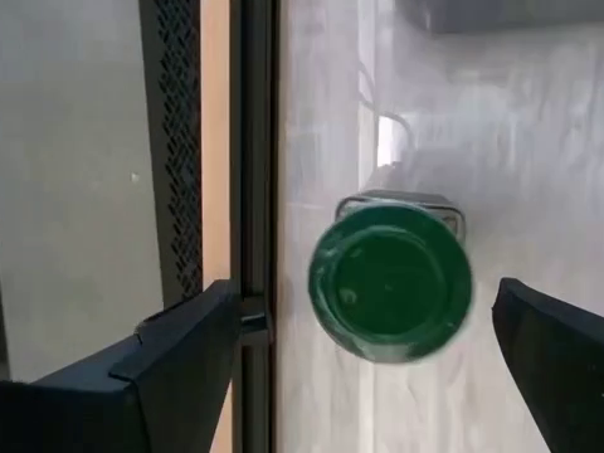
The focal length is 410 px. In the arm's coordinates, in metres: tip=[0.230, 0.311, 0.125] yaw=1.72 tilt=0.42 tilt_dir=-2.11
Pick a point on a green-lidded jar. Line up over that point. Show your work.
Green-lidded jar: at (390, 283)
Spot straight below the gripper: (372, 295)
Error right in the image ≈ 0.005 m
Error up in the image ≈ 0.004 m
Image right, in the arm's axes = (cos(yaw), sin(yaw)) = (cos(1.72), sin(1.72)) = (-0.149, 0.989)
Image up, in the arm's axes = (-sin(yaw), cos(yaw)) = (-0.989, -0.149)
Move = error right · image right + error up · image up = 0.005 · (-0.149, 0.989) + 0.004 · (-0.989, -0.149) = (-0.005, 0.004) m
Goal = tip + move = (0.230, 0.311) + (-0.005, 0.004) = (0.225, 0.315) m
Length of the move = √((-0.005)² + 0.004²) = 0.006 m
Lined up before moving (within 0.02 m)? 0.006 < 0.02, so yes
